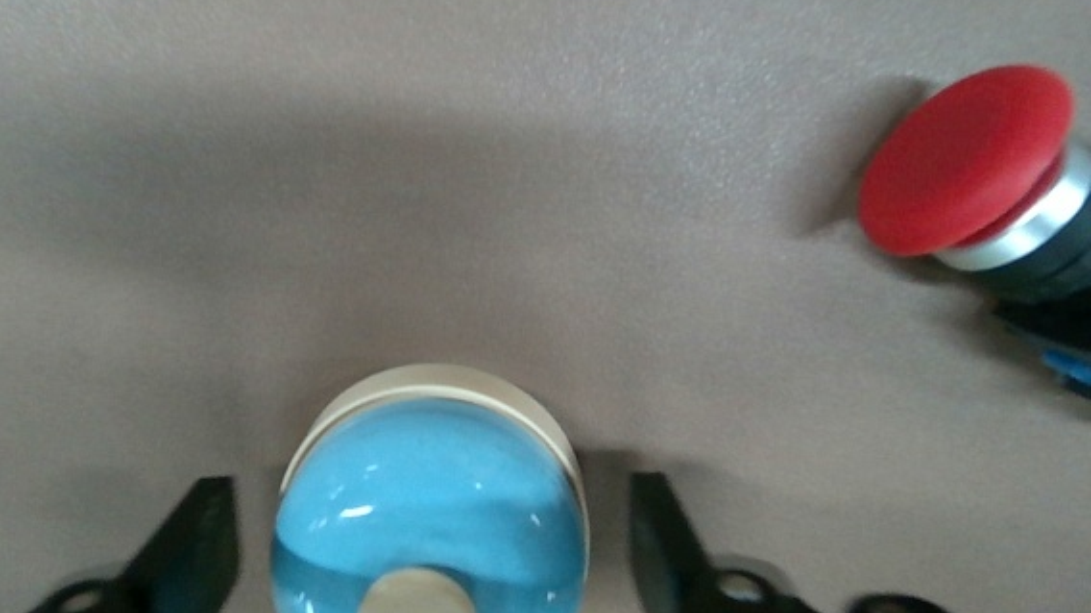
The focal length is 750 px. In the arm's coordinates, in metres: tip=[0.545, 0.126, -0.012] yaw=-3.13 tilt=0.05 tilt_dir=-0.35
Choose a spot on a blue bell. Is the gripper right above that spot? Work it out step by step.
Blue bell: at (433, 535)
Spot straight below the gripper: (431, 494)
Offset right in the picture ≈ 0.004 m
Offset up in the picture ≈ 0.011 m, ignoring height (the point only appears below the landing spot because of the viewpoint)
Picture right, in the arm's axes = (cos(yaw), sin(yaw)) = (cos(-3.13), sin(-3.13)) = (-1.000, -0.012)
Picture up, in the arm's axes = (-sin(yaw), cos(yaw)) = (0.012, -1.000)
Move = offset right × picture right + offset up × picture up = 0.004 × (-1.000, -0.012) + 0.011 × (0.012, -1.000) = (-0.004, -0.011) m
Target = tip + move = (0.545, 0.126) + (-0.004, -0.011) = (0.541, 0.115) m
Length of the move = √((-0.004)² + (-0.011)²) = 0.012 m
Lined up (within 0.02 m)? 0.012 < 0.02, so yes
